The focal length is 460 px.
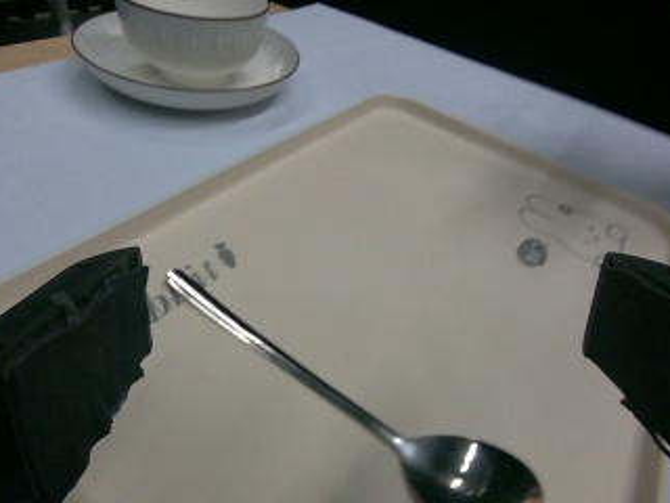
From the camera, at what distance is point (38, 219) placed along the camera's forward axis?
0.797ft

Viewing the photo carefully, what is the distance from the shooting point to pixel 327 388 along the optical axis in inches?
7.74

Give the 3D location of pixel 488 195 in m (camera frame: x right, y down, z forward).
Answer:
(0.114, -0.041, 0.339)

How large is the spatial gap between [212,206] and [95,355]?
0.694 ft

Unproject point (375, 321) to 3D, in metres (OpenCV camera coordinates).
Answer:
(0.020, 0.035, 0.230)

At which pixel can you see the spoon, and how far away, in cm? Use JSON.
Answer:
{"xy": [331, 395], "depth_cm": 19.5}

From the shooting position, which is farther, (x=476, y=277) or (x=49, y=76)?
(x=49, y=76)

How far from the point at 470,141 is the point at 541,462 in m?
0.276

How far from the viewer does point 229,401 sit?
18.4 centimetres

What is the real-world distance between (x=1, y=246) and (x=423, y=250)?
23.0 cm

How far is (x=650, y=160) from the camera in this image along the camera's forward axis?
44.3cm

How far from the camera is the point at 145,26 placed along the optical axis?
1.030 feet

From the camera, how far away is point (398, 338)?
224 millimetres

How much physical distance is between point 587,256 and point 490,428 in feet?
0.536

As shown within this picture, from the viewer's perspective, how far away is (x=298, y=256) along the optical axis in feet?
0.835

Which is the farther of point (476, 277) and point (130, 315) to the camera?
point (476, 277)

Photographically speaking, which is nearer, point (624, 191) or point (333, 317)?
point (333, 317)

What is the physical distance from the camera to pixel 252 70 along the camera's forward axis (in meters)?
0.403
